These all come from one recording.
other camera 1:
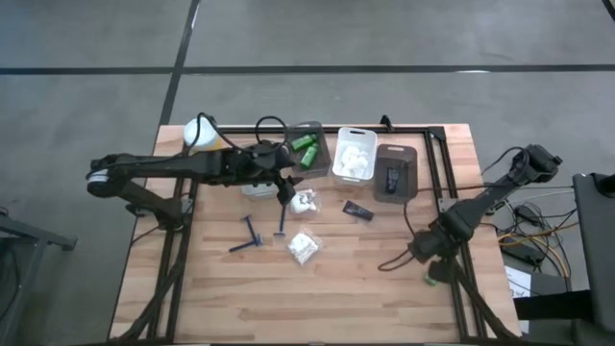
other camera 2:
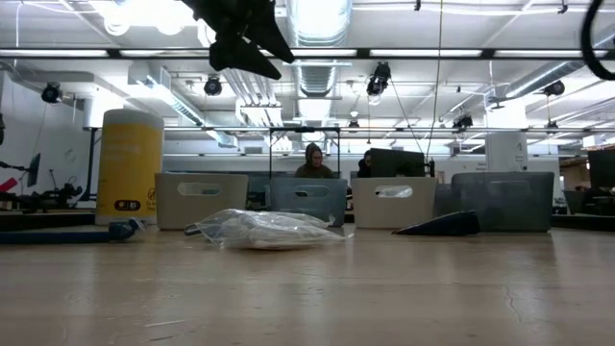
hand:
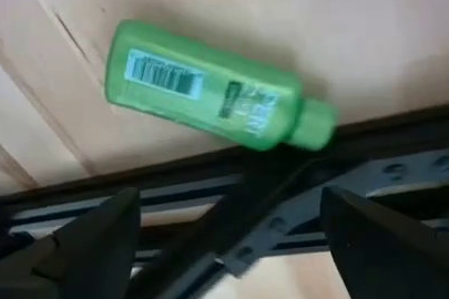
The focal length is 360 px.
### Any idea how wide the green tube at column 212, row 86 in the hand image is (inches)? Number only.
1.4

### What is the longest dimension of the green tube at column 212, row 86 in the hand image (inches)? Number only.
4.0

